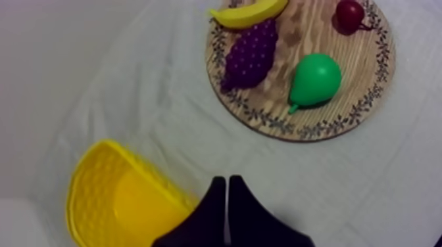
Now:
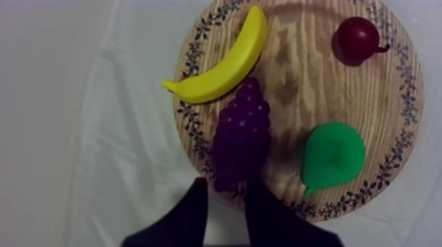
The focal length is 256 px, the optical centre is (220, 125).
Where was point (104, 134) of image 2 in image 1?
[143, 45]
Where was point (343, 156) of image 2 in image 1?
[323, 73]
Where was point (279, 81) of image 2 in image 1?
[289, 31]
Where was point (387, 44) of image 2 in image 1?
[372, 26]
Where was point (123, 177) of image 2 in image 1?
[145, 79]
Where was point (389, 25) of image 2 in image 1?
[375, 15]
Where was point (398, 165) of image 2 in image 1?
[369, 110]
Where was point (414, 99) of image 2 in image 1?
[386, 65]
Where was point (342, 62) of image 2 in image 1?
[336, 30]
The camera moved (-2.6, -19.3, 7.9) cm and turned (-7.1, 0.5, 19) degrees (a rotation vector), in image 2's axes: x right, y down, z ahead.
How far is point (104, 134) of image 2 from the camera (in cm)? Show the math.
Match in image 1: (143, 45)
Lens distortion: too large to triangulate
Depth ~ 42.8 cm
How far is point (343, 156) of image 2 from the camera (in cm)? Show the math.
Match in image 1: (323, 73)
Lens distortion: too large to triangulate
Depth ~ 24.8 cm
